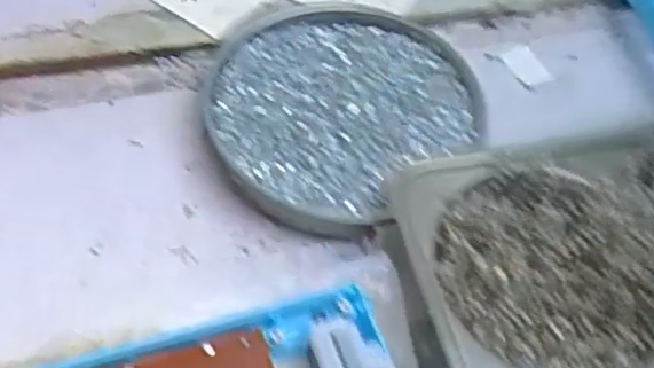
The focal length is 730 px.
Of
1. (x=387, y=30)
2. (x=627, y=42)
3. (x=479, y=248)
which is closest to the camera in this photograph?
(x=479, y=248)

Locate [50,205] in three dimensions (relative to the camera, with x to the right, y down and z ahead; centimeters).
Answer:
(-13.2, 1.0, 34.3)

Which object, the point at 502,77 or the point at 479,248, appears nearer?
the point at 479,248

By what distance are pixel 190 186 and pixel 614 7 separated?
287 millimetres

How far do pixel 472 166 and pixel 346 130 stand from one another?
0.256ft

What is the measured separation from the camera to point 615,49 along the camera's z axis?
1.455 feet

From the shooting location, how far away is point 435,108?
378mm

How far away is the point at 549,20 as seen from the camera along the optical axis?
0.452m

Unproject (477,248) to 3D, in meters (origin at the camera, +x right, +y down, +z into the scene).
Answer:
(0.061, 0.026, 0.300)

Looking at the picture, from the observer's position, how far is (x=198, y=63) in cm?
39.9

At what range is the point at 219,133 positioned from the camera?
1.187ft

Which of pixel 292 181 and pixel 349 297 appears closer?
pixel 349 297

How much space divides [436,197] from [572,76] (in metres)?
0.167

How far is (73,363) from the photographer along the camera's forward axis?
0.832ft

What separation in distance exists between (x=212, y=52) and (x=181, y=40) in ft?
0.060

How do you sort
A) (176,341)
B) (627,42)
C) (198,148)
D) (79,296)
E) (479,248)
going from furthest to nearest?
1. (627,42)
2. (198,148)
3. (79,296)
4. (479,248)
5. (176,341)

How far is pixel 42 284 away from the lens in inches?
12.88

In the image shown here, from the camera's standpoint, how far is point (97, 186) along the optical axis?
1.154 ft

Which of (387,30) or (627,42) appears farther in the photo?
(627,42)

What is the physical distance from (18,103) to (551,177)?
266mm

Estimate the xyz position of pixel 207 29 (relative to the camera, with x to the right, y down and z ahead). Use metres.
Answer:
(-0.066, -0.086, 0.402)

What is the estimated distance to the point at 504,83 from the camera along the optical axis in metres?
0.418
